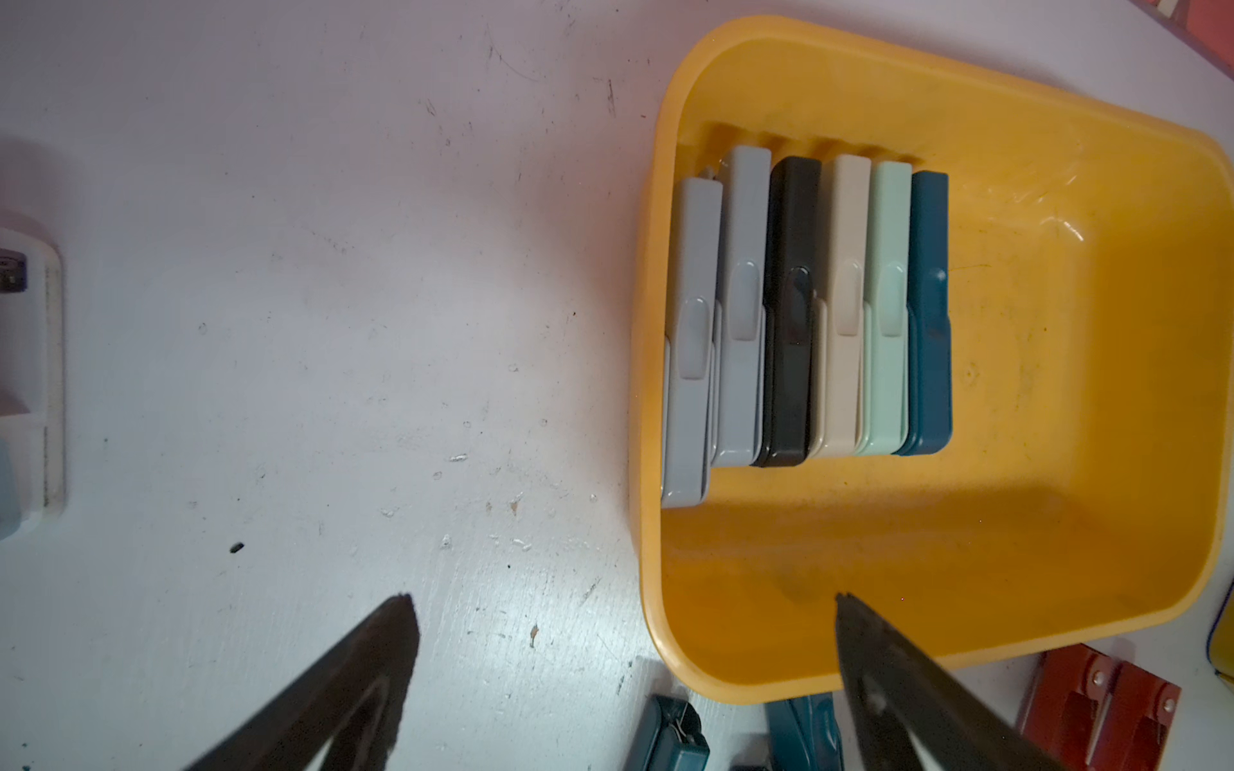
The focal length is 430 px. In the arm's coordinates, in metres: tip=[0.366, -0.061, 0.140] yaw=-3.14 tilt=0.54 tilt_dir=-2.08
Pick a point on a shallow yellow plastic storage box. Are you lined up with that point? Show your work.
Shallow yellow plastic storage box: at (1035, 539)
Spot straight below the gripper: (548, 484)
Error right in the picture ~ 0.320 m
Error up in the picture ~ -0.053 m
Picture right, in the arm's axes = (cos(yaw), sin(yaw)) = (cos(-3.14), sin(-3.14)) = (-1.000, -0.002)
Picture up, in the arm's axes = (-sin(yaw), cos(yaw)) = (0.002, -1.000)
Move = error right * picture right + error up * picture up = 0.320 * (-1.000, -0.002) + (-0.053) * (0.002, -1.000) = (-0.320, 0.052) m
New position = tip + move = (0.366, -0.061) + (-0.320, 0.052) = (0.046, -0.009) m
Length of the move = sqrt((-0.320)**2 + 0.052**2) = 0.324 m
Lined up (within 0.02 m)? 0.324 >= 0.02, so no
